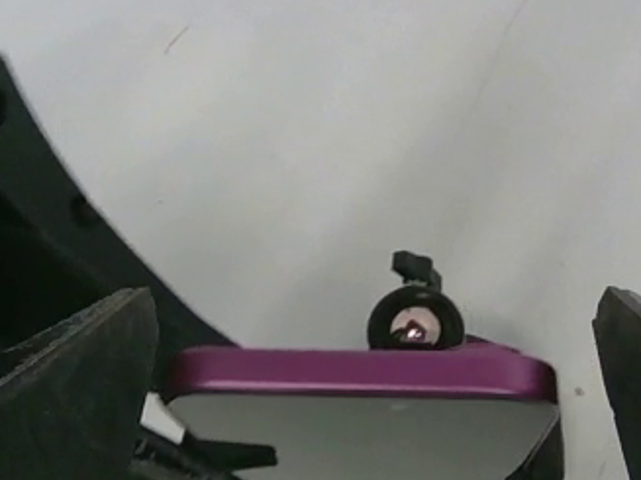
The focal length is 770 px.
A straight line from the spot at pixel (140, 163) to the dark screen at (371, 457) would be 347 millimeters long.
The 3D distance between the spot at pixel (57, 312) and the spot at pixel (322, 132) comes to 290 millimeters.
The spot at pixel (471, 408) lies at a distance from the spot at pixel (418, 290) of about 96 millimeters.
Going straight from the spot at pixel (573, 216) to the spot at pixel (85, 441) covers 331 millimeters.
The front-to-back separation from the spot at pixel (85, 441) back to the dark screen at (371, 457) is 44 millimeters.
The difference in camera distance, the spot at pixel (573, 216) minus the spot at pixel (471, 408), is 271 millimeters.
